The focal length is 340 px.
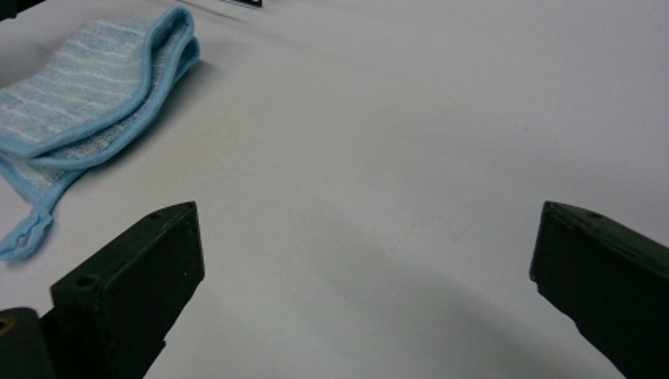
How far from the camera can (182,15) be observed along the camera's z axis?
0.245m

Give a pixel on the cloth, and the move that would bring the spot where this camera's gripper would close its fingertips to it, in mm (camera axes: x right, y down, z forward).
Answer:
[95, 87], offset (-185, -84, 139)

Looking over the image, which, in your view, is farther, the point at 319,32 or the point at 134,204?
the point at 319,32

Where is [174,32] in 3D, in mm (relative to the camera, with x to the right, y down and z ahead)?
(-115, -115, 247)

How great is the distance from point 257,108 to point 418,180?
12.3cm

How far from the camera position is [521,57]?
0.212 metres

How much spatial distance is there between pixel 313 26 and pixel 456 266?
232mm

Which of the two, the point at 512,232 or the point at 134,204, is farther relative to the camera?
the point at 134,204

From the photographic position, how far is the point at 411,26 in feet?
0.841

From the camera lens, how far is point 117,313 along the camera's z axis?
0.202 ft

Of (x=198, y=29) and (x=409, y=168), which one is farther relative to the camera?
(x=198, y=29)

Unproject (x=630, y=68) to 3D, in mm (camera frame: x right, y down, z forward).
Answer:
(165, -68, 189)

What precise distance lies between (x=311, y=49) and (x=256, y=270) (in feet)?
0.593

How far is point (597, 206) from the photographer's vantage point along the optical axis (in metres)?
0.145

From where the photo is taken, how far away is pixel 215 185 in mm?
196

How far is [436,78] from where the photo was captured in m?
0.215

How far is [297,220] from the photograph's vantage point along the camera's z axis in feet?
0.560

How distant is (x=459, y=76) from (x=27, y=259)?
0.273m
